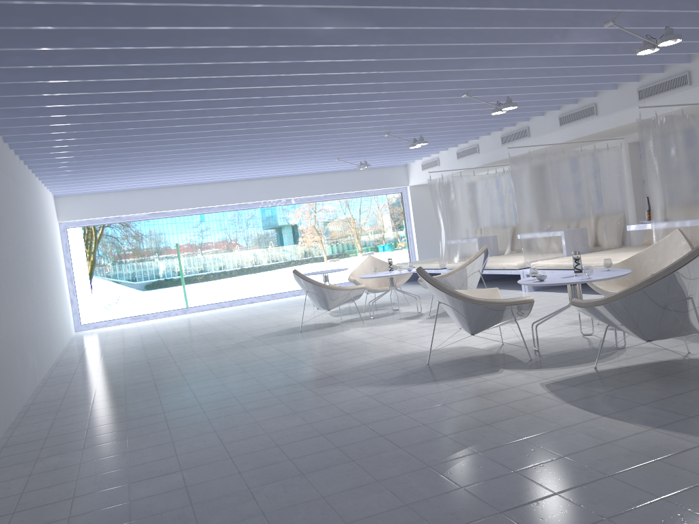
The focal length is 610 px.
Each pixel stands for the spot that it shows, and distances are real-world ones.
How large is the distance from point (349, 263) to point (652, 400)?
11.6m

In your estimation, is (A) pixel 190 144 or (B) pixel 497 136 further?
(B) pixel 497 136

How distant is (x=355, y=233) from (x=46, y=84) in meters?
10.3

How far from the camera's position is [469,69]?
221 inches

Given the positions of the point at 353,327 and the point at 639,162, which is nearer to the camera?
the point at 353,327

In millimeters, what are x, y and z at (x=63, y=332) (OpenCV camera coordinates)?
(-4284, 1060, 9078)

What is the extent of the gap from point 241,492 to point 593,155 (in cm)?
767

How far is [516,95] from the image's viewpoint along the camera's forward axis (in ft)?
24.6

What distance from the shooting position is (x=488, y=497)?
2.30 m

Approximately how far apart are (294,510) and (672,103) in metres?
6.57

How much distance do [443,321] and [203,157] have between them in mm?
4461

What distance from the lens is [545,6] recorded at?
166 inches

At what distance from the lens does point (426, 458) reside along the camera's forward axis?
2774 millimetres

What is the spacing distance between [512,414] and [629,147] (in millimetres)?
6902

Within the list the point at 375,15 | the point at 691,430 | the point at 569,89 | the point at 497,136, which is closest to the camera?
the point at 691,430

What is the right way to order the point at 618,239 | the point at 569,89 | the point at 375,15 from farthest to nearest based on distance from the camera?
1. the point at 618,239
2. the point at 569,89
3. the point at 375,15

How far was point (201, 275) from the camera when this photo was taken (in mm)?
13362

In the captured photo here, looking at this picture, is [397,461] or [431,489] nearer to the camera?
[431,489]

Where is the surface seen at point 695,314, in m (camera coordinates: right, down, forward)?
(1.93, 0.29, 3.38)

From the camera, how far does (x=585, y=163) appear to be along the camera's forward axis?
28.3 ft

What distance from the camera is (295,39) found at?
431 cm

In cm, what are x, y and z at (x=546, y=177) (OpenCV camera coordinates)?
(273, -117, 839)

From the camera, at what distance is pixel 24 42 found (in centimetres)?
370
